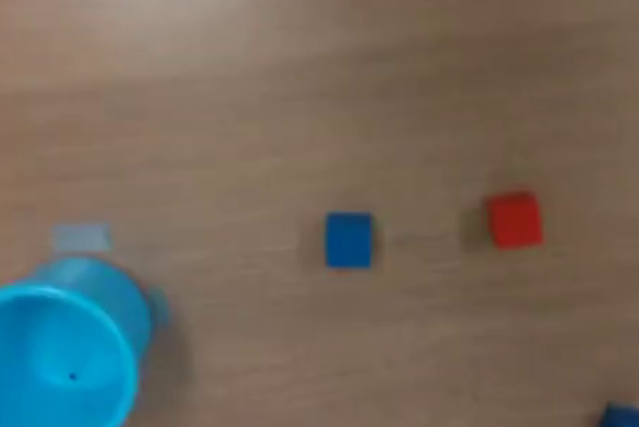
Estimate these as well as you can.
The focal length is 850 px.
What's the actual width across the red cube at pixel x=515, y=223 in mm?
Answer: I'd say 27 mm.
